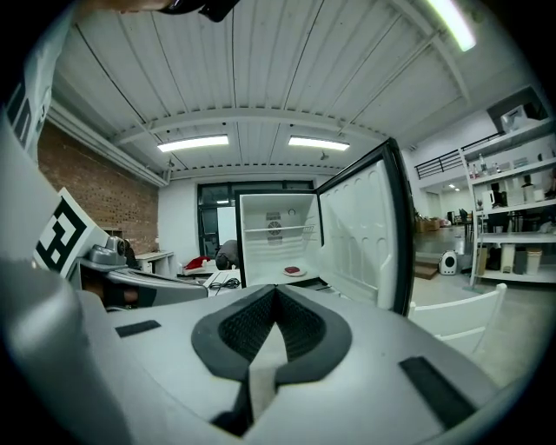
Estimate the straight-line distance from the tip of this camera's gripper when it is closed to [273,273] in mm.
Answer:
650

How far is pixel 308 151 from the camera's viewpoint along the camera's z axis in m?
3.039

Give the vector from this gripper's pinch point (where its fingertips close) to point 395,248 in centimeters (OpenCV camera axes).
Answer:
(28.4, 0.9, 13.4)

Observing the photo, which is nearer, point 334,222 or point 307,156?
point 334,222

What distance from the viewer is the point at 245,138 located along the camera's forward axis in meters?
2.360

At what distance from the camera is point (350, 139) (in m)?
2.450

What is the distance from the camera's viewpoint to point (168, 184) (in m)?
3.112

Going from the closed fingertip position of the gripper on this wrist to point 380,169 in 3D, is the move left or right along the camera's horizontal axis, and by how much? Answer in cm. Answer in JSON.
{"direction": "right", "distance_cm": 26.6}

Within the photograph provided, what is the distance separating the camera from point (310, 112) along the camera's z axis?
1782mm

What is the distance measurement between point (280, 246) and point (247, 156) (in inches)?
116.01

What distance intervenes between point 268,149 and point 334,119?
1.554 meters

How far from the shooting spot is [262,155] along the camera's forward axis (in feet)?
10.060

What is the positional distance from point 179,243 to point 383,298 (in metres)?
4.189

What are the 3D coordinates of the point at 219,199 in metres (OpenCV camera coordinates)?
(-1.695, -0.651, 3.721)

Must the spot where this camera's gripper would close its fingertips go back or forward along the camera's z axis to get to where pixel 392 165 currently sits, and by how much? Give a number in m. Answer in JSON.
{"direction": "forward", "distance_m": 0.125}

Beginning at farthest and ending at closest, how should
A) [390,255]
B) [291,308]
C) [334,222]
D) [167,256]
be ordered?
[167,256] → [334,222] → [390,255] → [291,308]

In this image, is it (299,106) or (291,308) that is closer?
(291,308)

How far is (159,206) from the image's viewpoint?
122.57 inches

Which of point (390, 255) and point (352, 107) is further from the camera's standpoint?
point (352, 107)

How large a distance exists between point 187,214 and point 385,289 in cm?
410.9

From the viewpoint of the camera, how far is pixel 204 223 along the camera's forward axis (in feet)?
11.751

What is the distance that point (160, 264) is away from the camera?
2.556 meters

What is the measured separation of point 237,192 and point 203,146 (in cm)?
270.6

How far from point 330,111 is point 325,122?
0.200 m

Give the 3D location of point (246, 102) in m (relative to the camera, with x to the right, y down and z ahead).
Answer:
(-0.435, -1.733, 1.504)

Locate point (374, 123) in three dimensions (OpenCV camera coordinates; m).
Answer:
(1.945, -1.924, 1.880)

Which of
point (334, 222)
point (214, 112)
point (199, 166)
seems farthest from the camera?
point (199, 166)
